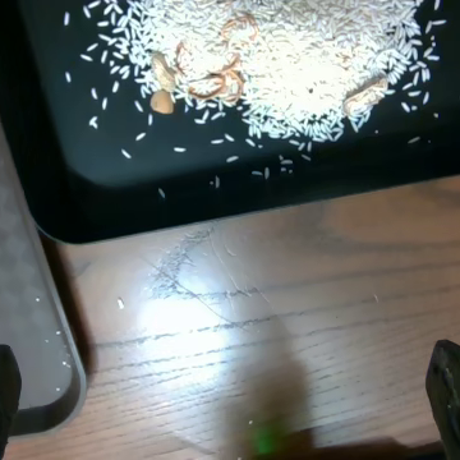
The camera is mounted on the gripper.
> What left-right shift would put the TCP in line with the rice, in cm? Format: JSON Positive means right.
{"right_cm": 4.4}
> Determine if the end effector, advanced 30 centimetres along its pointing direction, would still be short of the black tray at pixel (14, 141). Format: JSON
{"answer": false}
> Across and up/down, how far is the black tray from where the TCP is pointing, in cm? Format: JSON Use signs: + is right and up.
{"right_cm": -10.9, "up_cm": 2.1}
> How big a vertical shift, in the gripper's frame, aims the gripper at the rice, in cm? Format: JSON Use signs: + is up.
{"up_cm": 5.9}
